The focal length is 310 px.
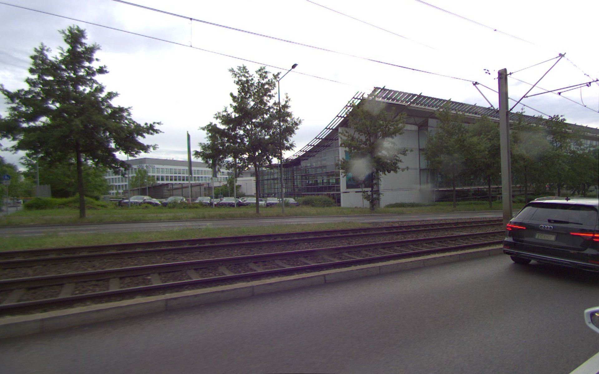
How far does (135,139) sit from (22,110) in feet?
20.3

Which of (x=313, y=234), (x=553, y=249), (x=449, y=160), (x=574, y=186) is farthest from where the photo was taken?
(x=574, y=186)

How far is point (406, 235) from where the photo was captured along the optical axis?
11379mm

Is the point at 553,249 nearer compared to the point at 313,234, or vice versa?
the point at 553,249

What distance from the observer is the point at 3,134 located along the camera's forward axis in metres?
18.0

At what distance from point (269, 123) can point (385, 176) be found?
34.2 m

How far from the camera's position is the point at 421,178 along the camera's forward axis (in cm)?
5829

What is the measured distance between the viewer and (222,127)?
2302 cm

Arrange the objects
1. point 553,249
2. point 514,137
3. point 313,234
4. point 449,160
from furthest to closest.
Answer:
point 514,137 > point 449,160 > point 313,234 > point 553,249

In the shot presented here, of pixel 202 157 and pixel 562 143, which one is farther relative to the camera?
pixel 562 143

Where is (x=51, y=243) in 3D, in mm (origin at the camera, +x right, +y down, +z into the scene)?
(-7136, 1483, 8777)

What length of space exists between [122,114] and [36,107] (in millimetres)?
5083

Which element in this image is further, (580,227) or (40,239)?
(40,239)

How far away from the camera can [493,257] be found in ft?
17.6

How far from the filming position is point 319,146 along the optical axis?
57809mm

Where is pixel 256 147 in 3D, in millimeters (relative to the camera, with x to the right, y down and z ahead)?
(-3343, -2957, 22799)

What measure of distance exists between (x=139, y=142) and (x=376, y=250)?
18.7 metres

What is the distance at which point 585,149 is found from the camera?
48.9m

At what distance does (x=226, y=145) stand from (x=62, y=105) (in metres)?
9.85

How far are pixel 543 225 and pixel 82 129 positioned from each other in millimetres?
20906

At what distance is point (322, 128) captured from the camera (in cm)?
5144

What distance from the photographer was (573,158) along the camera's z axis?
163 feet

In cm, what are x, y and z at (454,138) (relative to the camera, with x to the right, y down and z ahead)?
(1809, -580, 3632)
